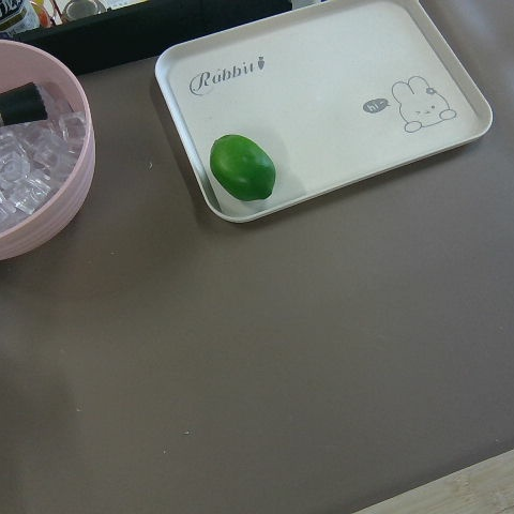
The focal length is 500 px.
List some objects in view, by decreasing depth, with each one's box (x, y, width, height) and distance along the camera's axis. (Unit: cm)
white rabbit tray: [155, 0, 337, 222], 52.5 cm
black box: [15, 0, 276, 74], 51.4 cm
green lime: [210, 135, 66, 66], 43.9 cm
clear ice cube: [58, 112, 29, 39], 42.9 cm
clear ice cube: [33, 133, 37, 35], 42.5 cm
clear ice cube: [9, 180, 41, 34], 40.4 cm

